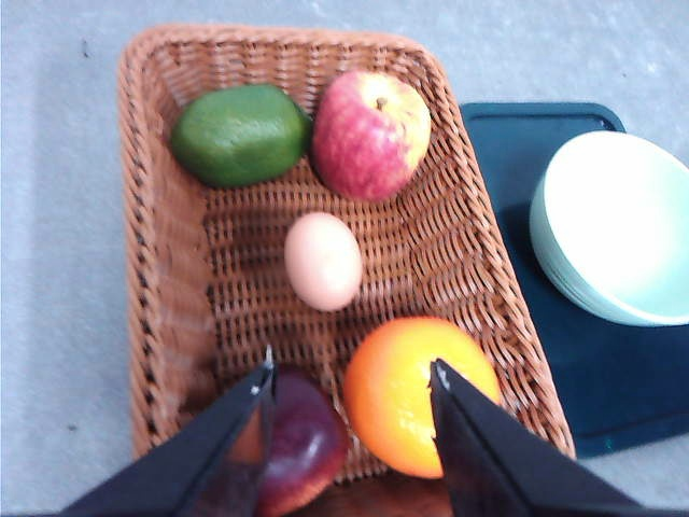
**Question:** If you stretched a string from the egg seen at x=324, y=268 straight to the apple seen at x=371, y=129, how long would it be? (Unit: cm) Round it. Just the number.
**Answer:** 8

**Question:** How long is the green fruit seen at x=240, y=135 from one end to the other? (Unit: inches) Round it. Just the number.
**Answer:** 3

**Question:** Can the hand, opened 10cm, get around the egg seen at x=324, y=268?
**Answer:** Yep

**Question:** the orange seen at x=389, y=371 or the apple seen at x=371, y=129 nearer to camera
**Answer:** orange

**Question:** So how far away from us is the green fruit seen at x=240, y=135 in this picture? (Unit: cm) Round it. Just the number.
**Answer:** 27

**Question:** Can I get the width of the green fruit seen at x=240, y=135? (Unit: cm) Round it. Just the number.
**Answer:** 5

